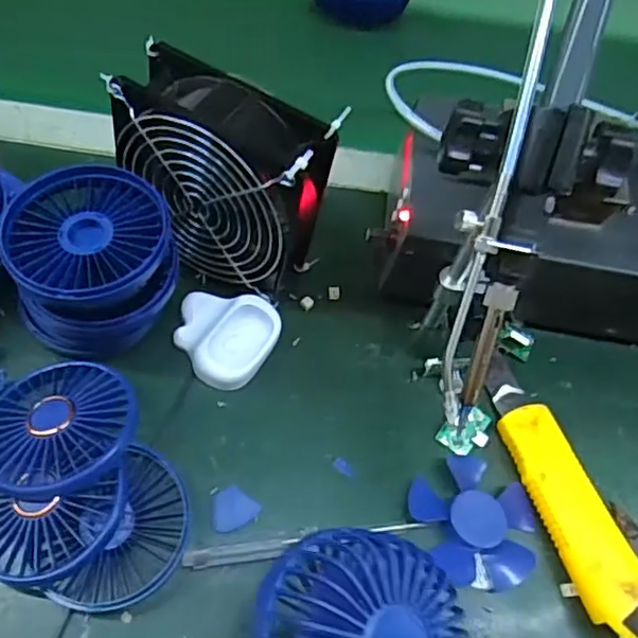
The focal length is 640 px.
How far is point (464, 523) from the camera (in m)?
0.34
